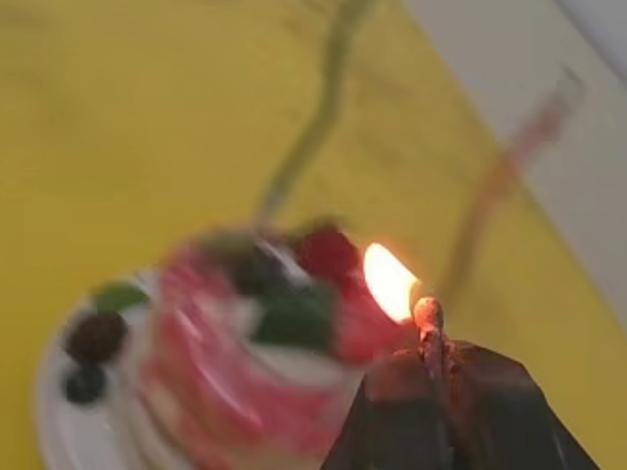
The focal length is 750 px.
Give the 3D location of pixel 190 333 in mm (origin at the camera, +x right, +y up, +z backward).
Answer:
(-32, -26, -200)

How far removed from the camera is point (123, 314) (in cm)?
25.5

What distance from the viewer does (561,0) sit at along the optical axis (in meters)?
0.743

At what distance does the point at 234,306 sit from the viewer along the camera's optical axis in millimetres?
201

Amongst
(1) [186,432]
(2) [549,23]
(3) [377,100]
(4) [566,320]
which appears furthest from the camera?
(2) [549,23]

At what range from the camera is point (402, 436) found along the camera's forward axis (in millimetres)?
71

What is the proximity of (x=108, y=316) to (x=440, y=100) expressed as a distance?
301mm

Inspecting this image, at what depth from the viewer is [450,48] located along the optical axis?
0.564m

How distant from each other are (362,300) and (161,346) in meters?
0.056

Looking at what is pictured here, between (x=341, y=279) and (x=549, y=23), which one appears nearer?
(x=341, y=279)

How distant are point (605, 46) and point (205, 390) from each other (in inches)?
24.75

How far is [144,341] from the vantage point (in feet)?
0.701

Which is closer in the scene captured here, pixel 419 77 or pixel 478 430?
pixel 478 430

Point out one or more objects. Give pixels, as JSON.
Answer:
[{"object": "burning match", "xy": [431, 327]}]

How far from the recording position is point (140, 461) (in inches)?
8.56

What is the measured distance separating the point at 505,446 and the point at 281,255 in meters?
0.144

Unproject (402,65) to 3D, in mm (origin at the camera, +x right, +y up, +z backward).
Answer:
(59, 110, -494)

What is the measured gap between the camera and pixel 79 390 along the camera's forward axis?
0.763 ft
